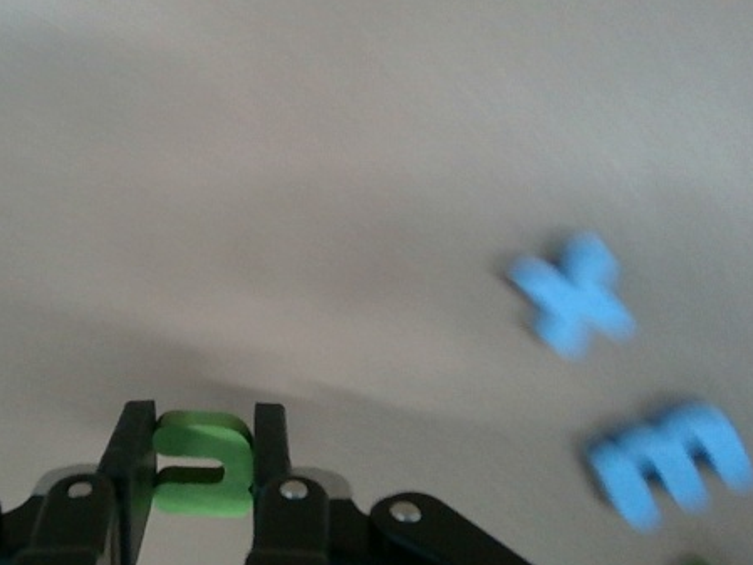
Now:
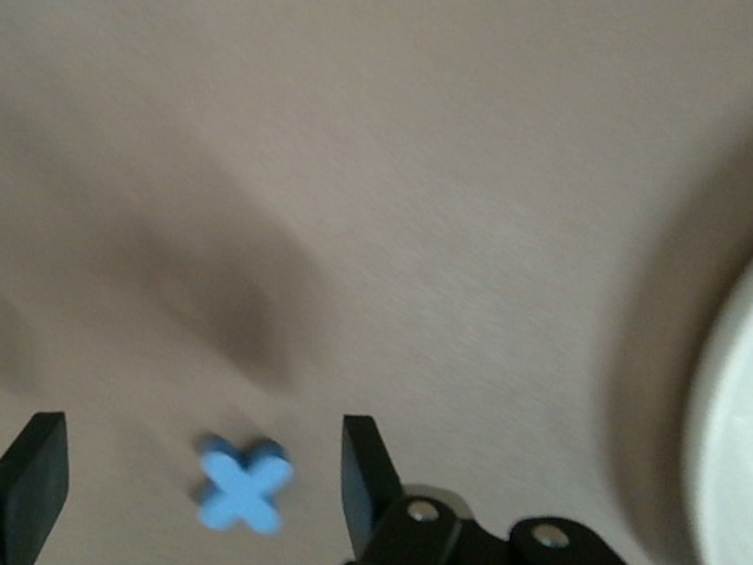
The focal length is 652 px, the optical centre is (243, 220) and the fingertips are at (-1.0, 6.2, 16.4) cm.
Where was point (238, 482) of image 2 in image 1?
[565, 290]
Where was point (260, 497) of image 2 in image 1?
[597, 292]
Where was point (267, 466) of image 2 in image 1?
[584, 261]
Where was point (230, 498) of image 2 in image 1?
[567, 310]
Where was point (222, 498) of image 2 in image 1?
[559, 311]
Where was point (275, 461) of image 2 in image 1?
[589, 251]
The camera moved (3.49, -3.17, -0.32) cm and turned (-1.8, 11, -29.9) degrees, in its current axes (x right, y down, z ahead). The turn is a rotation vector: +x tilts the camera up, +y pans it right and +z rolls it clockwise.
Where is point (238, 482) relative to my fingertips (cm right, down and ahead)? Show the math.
Match in image 1: (565, 290)
Lens distortion: small
With the camera's turn undone = (565, 290) rotated by (1.8, -11, 29.9) degrees = (359, 376)
Parallax in x = 359 − 238 = 121 px
Pixels from centre = 359 − 243 = 116 px
Depth = (focal length × move right − pixels from centre × move ahead) / parallax = (652 × 3.49 − 116 × (-0.32)) / 121 = (2275.48 − (-37.12)) / 121 = 2312.6 / 121 = 19.1 cm
Right of the camera = (x − centre x) × depth / focal length = (238 − 243) × 19.1 / 652 = -0.1 cm
Down from the camera = (y − centre y) × depth / focal length = (482 − 220) × 19.1 / 652 = 7.7 cm
From the fingertips = (right, down, depth) − fingertips = (-0.1, 7.7, 19.1) − (-1.0, 6.2, 16.4) = (0.9, 1.5, 2.7) cm
Between the fingers? no
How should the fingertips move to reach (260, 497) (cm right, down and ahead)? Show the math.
Match in image 1: (597, 292)
Lens distortion: small
With the camera's turn undone = (597, 292) rotated by (1.8, -11, 29.9) degrees = (383, 391)
Parallax in x = 383 − 260 = 123 px
Pixels from centre = 383 − 243 = 140 px
Depth = (focal length × move right − pixels from centre × move ahead) / parallax = (652 × 3.49 − 140 × (-0.32)) / 123 = (2275.48 − (-44.8)) / 123 = 2320.28 / 123 = 18.9 cm
Right of the camera = (x − centre x) × depth / focal length = (260 − 243) × 18.9 / 652 = 0.5 cm
Down from the camera = (y − centre y) × depth / focal length = (497 − 220) × 18.9 / 652 = 8.0 cm
From the fingertips = (right, down, depth) − fingertips = (0.5, 8.0, 18.9) − (-1.0, 6.2, 16.4) = (1.5, 1.8, 2.5) cm
Between the fingers? no
